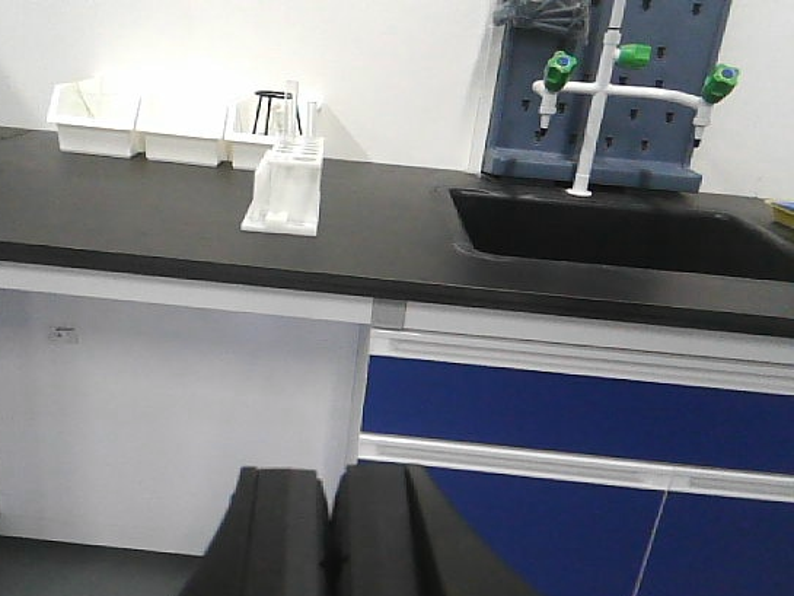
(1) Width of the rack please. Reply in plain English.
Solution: Around 3.4 in across.
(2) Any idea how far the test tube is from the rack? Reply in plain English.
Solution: roughly 18.6 in
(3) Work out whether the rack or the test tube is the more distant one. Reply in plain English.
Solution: The test tube sits farther back.
